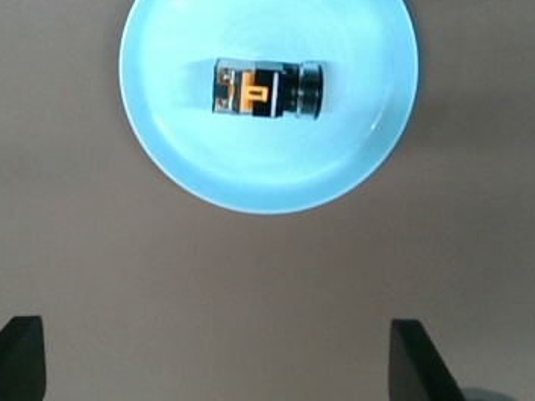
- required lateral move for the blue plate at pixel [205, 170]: Left
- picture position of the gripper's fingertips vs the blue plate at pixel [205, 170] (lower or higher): Lower
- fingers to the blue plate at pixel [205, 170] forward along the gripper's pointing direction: 233 mm
